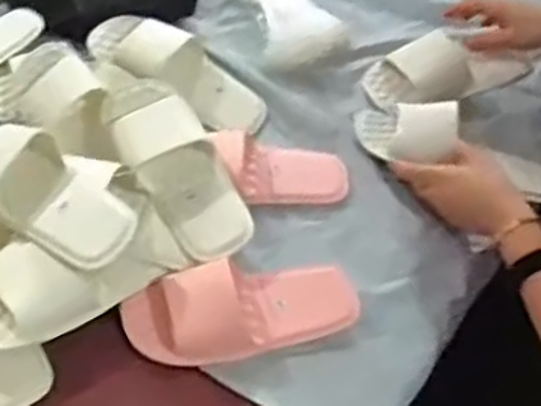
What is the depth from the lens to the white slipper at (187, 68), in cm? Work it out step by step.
Opposite edges: (100, 24), (263, 123)
Actual size parallel to the image plane ≈ 23.6 cm
Size in pixels = √((263 − 100)² + (123 − 24)²) = 191 px
Focal length ≈ 850 px
Distance from the camera = focal length × actual size ÷ size in pixels = 850 × 23.6 ÷ 191 = 105.0 cm
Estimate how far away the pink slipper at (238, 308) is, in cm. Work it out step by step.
Opposite edges: (126, 335), (350, 280)
Actual size parallel to the image plane ≈ 23.0 cm
Size in pixels = √((350 − 126)² + (335 − 280)²) = 231 px
Distance from the camera = focal length × actual size ÷ size in pixels = 850 × 23.0 ÷ 231 = 84.6 cm
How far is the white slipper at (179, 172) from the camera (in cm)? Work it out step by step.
Opposite edges: (130, 85), (225, 258)
Actual size parallel to the image plane ≈ 21.7 cm
Size in pixels = √((225 − 130)² + (258 − 85)²) = 197 px
Distance from the camera = focal length × actual size ÷ size in pixels = 850 × 21.7 ÷ 197 = 93.6 cm
